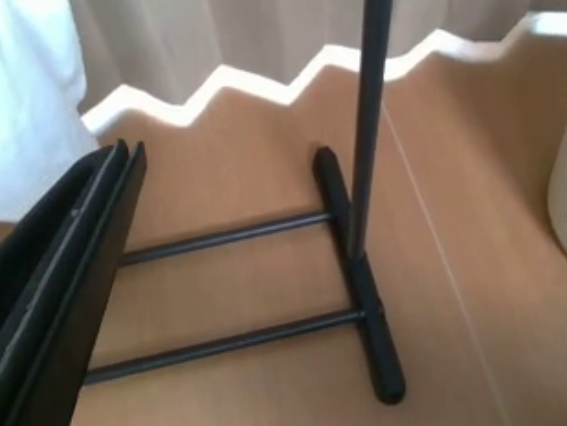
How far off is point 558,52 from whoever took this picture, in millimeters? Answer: Roughly 1097 millimeters.
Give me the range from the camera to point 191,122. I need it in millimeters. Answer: The depth is 1061 millimeters.
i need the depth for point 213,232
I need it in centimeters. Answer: The depth is 94.9 centimeters.
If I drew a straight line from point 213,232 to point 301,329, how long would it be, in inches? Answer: The distance is about 8.5 inches.
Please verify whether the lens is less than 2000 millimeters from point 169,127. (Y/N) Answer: Y
